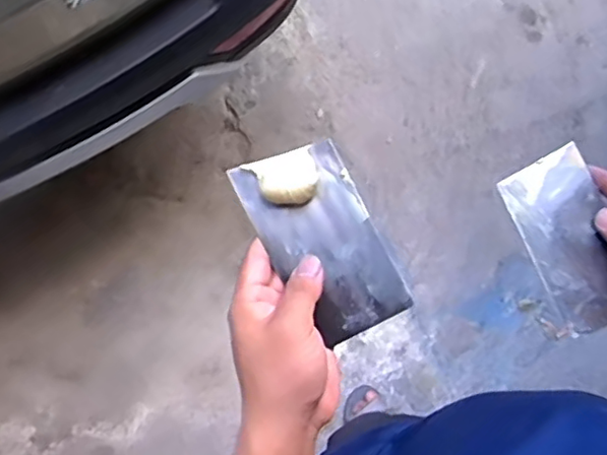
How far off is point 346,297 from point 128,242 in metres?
1.221

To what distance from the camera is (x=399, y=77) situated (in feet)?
5.433

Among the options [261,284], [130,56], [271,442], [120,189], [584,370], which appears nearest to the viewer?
[271,442]

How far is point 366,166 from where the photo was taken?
5.393 feet

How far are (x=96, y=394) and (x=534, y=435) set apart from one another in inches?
50.49

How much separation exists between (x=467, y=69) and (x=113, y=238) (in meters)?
1.024

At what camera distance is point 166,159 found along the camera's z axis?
5.169ft

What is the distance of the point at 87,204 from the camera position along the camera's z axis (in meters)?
1.545

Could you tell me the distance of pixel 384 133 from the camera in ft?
5.302

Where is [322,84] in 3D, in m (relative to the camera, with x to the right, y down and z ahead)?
(0.050, -0.370, 1.643)

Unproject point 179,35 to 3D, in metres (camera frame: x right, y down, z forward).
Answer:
(-0.178, -0.277, 0.919)

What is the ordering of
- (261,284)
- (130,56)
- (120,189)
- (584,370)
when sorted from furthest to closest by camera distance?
(120,189) → (584,370) → (130,56) → (261,284)

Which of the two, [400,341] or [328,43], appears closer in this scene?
[400,341]

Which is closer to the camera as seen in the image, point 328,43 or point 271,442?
point 271,442

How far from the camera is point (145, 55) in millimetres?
918

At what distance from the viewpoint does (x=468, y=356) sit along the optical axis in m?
1.458

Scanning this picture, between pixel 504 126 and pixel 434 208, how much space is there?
0.929ft

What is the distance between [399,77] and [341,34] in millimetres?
200

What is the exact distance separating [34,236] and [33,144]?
63.1cm

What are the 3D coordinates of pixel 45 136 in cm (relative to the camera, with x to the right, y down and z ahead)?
(-37.3, -13.1, 92.7)

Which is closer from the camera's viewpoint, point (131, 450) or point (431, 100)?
point (131, 450)

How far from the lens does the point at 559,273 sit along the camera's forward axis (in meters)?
0.463

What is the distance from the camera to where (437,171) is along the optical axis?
5.121ft
